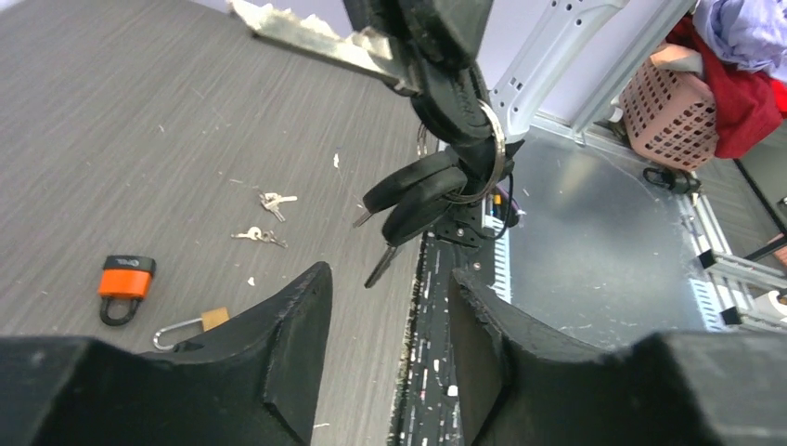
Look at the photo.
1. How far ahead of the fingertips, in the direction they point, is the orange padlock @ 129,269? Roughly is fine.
6 inches or so.
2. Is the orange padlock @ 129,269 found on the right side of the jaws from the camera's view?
No.
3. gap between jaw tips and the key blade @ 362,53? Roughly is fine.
I estimate 4 inches.
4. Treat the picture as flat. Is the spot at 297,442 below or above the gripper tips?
The spot at 297,442 appears below the gripper tips in the picture.
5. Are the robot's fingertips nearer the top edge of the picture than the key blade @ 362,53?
No.
